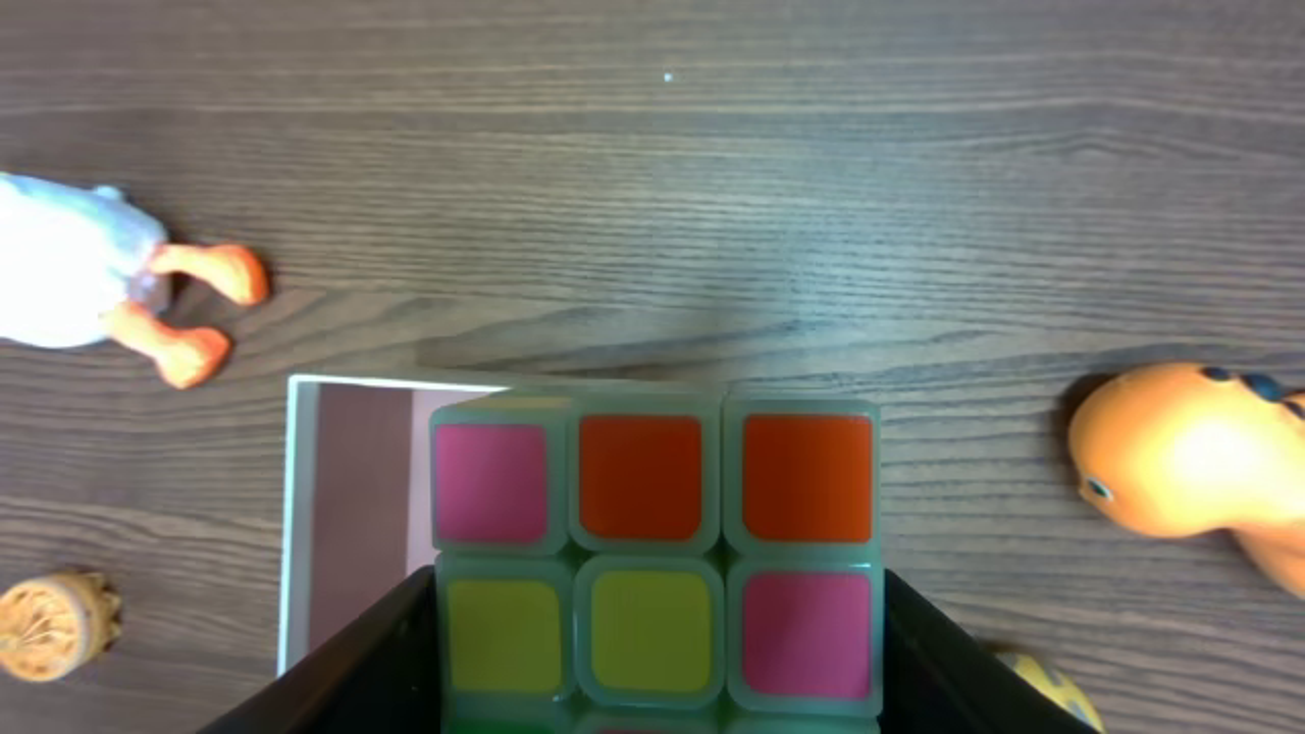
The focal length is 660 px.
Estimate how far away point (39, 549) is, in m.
0.357
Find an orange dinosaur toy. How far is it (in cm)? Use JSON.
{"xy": [1189, 429], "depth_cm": 22.8}
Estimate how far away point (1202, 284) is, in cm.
28.1
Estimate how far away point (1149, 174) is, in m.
0.283
